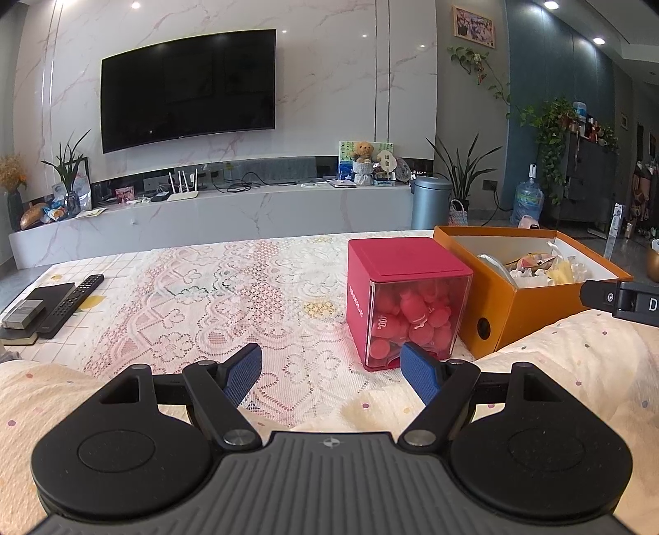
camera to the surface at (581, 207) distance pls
about 215.0 centimetres
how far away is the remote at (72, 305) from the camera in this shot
about 40.0 centimetres
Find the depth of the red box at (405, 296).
about 29.2 centimetres
